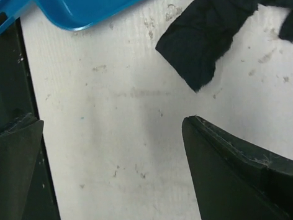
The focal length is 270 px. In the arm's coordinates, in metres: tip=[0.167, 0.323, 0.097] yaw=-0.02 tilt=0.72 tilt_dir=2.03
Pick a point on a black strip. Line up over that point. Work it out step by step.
Black strip: pixel (252, 6)
Spot straight below the gripper: (150, 84)
Error right in the image ≈ 0.070 m
Error up in the image ≈ 0.062 m
Image right, in the arm's axes = (cos(yaw), sin(yaw)) = (cos(-0.02), sin(-0.02)) = (1.000, -0.020)
Image up, in the arm's axes = (-sin(yaw), cos(yaw)) = (0.020, 1.000)
Move = error right × image right + error up × image up = 0.070 × (1.000, -0.020) + 0.062 × (0.020, 1.000) = (0.071, 0.061) m
New position = tip + move = (0.167, 0.323) + (0.071, 0.061) = (0.238, 0.384) m
Distance to move = √(0.071² + 0.061²) = 0.094 m
Lined up to begin with (within 0.02 m)? 0.094 ≥ 0.02, so no
